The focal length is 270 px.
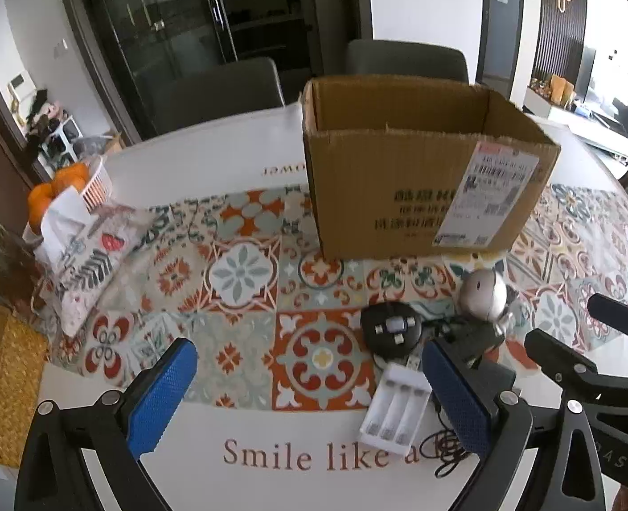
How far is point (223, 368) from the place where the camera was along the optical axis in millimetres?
246

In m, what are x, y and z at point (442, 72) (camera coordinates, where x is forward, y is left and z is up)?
(0.602, -0.375, 0.534)

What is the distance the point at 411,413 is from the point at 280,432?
0.381 feet

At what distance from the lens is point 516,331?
0.743 feet

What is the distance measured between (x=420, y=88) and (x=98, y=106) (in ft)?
6.14

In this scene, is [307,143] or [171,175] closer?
[307,143]

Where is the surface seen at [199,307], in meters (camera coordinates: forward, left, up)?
(0.290, 0.130, -0.059)

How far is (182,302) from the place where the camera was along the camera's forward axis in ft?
0.96

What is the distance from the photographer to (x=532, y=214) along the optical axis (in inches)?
12.31

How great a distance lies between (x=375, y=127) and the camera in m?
0.31

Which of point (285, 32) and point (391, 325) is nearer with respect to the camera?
point (391, 325)

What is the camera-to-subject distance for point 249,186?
1.323 feet

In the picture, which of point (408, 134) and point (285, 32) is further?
point (285, 32)

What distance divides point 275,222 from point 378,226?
5.85 inches

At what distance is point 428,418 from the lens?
19.7 cm

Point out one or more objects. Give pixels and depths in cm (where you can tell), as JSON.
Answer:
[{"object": "open cardboard box", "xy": [415, 192], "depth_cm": 21.5}, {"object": "round black plug adapter", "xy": [391, 328], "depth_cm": 22.5}, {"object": "woven yellow box", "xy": [1, 388]}, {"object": "silver mouse", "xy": [484, 294], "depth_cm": 22.8}, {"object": "white battery charger", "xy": [395, 413], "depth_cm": 20.0}, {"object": "patterned pouch", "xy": [90, 254], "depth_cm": 29.0}]

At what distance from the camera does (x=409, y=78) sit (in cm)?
25.4

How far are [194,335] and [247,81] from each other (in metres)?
0.60
